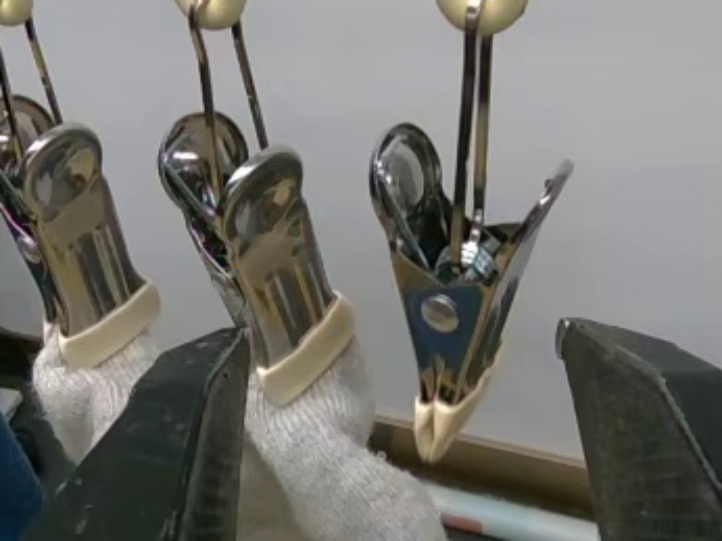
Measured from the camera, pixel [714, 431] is 7.3 centimeters away.
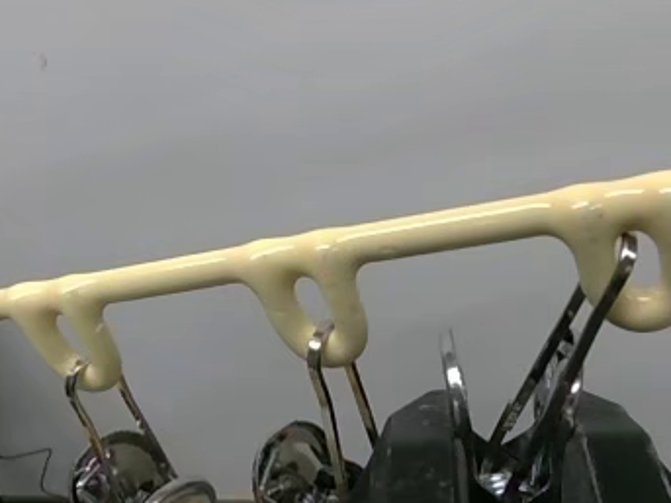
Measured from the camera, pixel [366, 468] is 7.8 centimeters away.
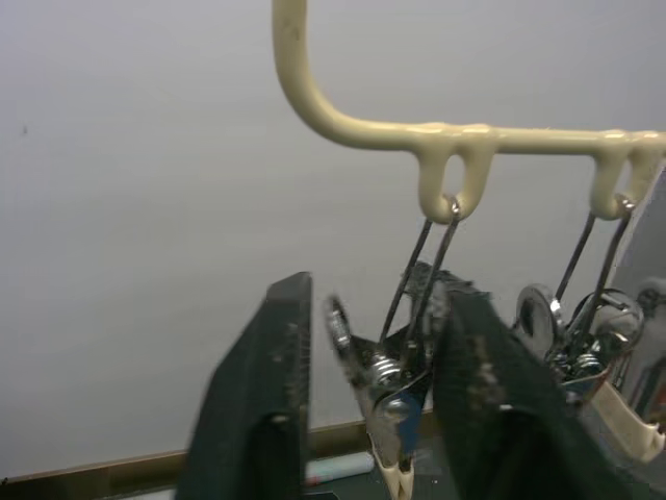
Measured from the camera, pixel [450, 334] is 7.9 centimeters away.
